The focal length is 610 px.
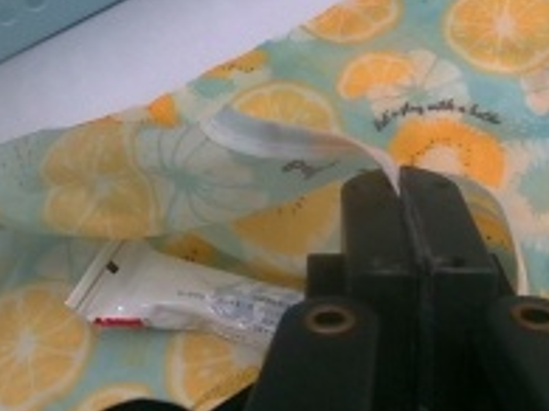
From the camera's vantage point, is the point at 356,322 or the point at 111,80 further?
the point at 111,80

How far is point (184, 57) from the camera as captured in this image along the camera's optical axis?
0.292 meters

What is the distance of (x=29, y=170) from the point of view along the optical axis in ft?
0.626

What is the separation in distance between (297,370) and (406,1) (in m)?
0.241

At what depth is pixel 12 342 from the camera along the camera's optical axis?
0.739ft

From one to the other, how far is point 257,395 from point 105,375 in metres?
0.163

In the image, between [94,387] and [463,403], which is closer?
[463,403]

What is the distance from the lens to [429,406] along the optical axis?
0.267 ft

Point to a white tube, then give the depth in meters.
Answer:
[150, 296], 0.206 meters

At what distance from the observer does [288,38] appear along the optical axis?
27.3 cm

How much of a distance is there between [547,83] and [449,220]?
172 millimetres

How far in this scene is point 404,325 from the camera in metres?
0.081

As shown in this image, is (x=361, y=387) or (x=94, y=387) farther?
(x=94, y=387)

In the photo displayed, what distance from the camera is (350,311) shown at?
74 millimetres

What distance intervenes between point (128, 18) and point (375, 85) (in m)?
0.140

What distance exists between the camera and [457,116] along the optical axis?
0.777ft

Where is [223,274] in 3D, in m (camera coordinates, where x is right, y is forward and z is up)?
(-0.015, 0.195, -0.021)

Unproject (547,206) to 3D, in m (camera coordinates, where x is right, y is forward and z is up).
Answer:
(0.096, 0.206, -0.001)
